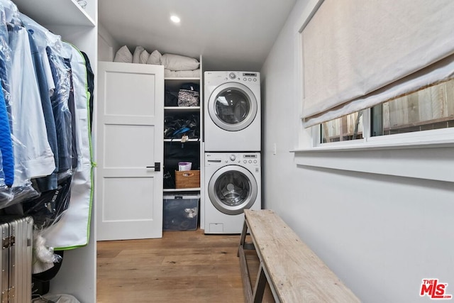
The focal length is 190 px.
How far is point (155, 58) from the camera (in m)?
2.42
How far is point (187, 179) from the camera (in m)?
2.46
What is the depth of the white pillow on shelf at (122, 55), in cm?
233.8
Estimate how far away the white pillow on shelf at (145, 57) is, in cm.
239.5
